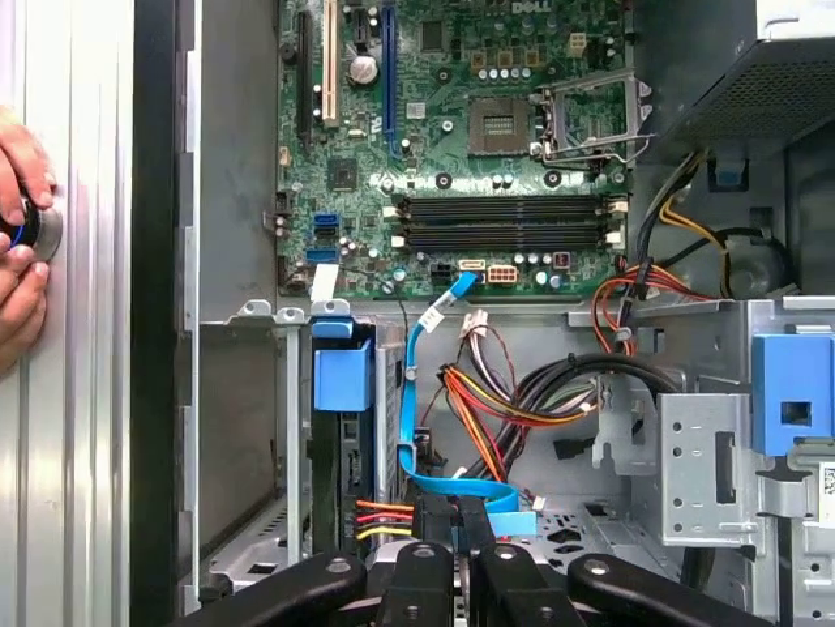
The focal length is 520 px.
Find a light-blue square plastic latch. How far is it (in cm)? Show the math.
Position in the image: (792, 366)
Endpoints: (793, 335), (793, 444)
Apparent size = 444 - 335 = 109 px
Real size ~ 4.1 cm
Depth = focal length * real size / apparent size = 520 * 4.1 / 109 = 19.6 cm
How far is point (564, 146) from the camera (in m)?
0.345
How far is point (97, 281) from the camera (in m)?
0.404
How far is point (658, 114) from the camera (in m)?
0.317
